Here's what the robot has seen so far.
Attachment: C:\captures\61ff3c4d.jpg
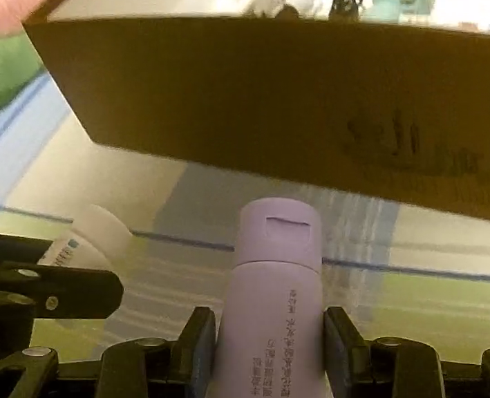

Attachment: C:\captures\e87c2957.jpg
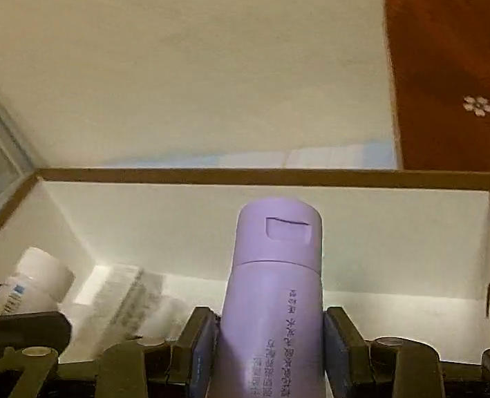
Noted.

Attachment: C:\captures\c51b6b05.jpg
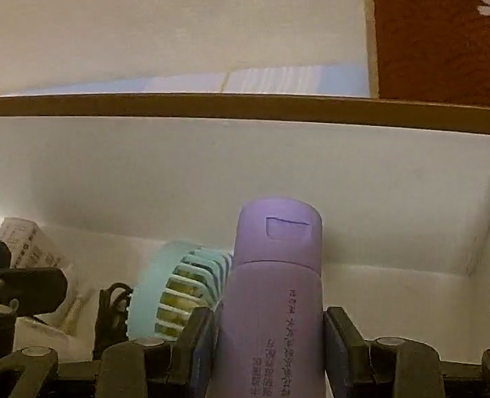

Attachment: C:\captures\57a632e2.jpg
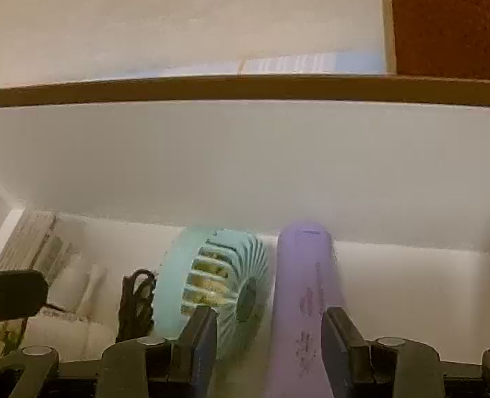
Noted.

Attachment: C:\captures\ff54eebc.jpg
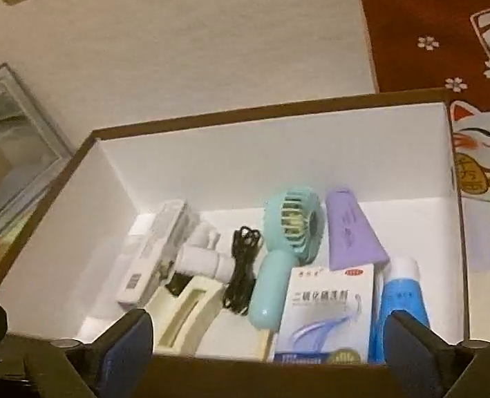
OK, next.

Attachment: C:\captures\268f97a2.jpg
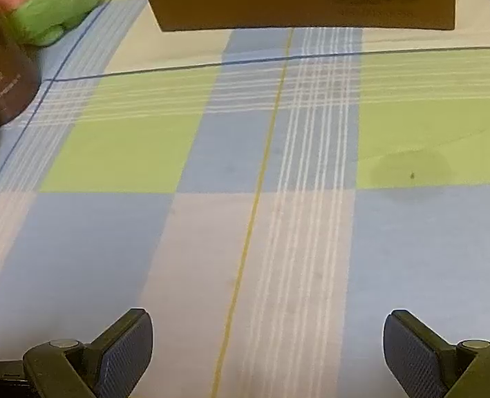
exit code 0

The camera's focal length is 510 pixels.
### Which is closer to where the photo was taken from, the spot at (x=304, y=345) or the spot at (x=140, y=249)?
the spot at (x=304, y=345)

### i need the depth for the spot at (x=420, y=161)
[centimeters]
39 centimeters

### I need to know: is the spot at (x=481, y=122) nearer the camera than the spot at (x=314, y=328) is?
no

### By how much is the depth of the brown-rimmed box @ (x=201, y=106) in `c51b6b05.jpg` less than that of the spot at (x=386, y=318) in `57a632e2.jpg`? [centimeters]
4 centimeters

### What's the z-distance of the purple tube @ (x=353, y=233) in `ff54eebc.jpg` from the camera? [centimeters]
40 centimeters

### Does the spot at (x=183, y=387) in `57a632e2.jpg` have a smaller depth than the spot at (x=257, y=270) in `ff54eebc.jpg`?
yes

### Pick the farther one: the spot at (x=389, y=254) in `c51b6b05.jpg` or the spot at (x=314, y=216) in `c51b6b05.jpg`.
the spot at (x=389, y=254) in `c51b6b05.jpg`

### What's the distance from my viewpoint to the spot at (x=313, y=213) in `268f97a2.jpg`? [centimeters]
38 centimeters

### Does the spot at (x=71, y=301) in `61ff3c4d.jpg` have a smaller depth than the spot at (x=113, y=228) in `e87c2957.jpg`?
yes

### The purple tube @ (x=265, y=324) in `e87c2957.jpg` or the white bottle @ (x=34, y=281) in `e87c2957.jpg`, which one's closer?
the purple tube

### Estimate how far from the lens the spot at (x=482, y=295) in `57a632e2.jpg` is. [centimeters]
24 centimeters

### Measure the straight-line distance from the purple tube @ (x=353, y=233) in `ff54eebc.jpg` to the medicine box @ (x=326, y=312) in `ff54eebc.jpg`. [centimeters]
8 centimeters

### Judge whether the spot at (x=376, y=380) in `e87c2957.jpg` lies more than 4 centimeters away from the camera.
yes

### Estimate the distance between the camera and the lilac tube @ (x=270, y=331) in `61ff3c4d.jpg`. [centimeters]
12 centimeters

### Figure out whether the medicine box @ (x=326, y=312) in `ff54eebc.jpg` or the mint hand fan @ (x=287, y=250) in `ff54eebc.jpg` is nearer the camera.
the medicine box

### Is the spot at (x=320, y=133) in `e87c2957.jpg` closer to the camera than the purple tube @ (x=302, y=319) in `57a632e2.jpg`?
no

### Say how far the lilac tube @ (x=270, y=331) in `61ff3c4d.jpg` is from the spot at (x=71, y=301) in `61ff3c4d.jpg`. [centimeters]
8 centimeters

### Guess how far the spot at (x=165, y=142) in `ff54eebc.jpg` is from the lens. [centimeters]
49 centimeters

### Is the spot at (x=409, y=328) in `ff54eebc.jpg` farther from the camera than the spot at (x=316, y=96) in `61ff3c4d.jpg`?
no

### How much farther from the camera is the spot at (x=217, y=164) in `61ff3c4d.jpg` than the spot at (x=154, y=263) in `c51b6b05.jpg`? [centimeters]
11 centimeters

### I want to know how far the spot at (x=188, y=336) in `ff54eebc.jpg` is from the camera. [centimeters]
40 centimeters

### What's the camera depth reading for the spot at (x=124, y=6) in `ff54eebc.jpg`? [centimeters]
58 centimeters

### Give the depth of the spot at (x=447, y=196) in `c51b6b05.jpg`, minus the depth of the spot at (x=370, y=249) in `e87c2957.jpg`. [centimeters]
-12 centimeters

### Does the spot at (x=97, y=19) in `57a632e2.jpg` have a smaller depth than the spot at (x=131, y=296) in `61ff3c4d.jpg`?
no

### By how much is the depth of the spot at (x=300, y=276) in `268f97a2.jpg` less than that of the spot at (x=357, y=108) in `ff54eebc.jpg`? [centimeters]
7 centimeters

